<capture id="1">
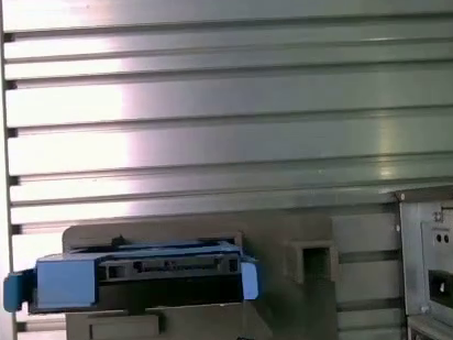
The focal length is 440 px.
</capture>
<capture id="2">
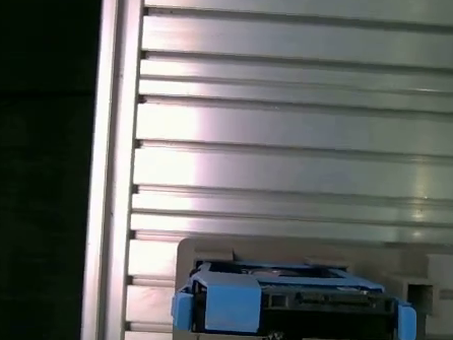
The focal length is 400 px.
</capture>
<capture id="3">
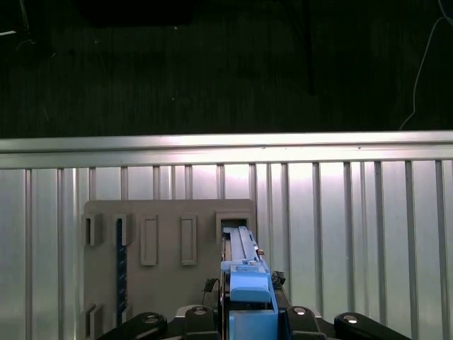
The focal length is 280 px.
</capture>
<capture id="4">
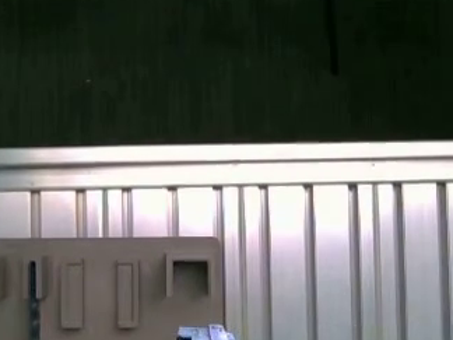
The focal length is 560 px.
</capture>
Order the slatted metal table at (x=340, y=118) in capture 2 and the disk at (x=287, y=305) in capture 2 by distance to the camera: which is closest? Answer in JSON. {"answer": "disk"}
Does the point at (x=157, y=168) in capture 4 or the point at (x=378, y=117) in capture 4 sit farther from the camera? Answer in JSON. {"answer": "point at (x=378, y=117) in capture 4"}
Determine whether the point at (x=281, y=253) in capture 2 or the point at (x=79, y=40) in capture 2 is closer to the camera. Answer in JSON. {"answer": "point at (x=281, y=253) in capture 2"}
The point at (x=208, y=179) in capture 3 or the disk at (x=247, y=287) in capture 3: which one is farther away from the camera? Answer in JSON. {"answer": "point at (x=208, y=179) in capture 3"}
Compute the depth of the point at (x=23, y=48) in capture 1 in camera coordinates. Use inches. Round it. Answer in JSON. {"answer_in": 14}
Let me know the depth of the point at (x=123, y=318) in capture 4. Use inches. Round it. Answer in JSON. {"answer_in": 18}
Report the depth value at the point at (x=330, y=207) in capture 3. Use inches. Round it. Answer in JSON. {"answer_in": 14}
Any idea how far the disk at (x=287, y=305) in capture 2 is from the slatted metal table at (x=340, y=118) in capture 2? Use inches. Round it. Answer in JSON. {"answer_in": 8}
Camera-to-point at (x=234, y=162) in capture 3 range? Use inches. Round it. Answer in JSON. {"answer_in": 14}
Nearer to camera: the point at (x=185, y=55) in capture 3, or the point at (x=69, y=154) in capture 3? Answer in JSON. {"answer": "point at (x=69, y=154) in capture 3"}
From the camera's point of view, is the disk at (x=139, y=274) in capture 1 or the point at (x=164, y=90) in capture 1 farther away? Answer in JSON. {"answer": "point at (x=164, y=90) in capture 1"}
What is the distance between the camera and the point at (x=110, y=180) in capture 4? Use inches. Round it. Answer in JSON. {"answer_in": 19}
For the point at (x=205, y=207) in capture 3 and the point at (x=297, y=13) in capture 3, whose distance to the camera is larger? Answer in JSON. {"answer": "point at (x=297, y=13) in capture 3"}
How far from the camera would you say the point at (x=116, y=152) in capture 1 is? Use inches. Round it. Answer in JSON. {"answer_in": 14}
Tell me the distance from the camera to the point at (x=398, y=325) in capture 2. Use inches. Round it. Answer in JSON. {"answer_in": 7}
